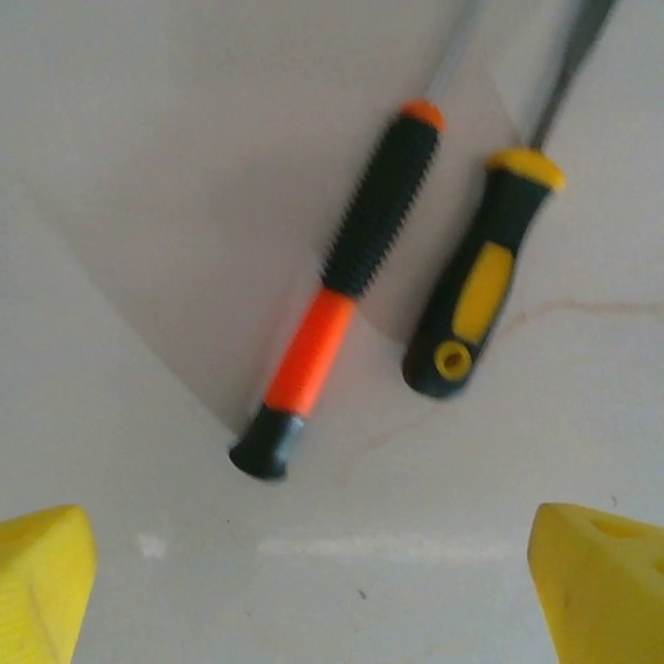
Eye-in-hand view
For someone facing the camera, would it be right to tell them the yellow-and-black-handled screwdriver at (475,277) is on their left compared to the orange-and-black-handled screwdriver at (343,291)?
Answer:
Yes
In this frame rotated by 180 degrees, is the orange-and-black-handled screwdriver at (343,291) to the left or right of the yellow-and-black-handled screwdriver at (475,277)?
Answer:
Right
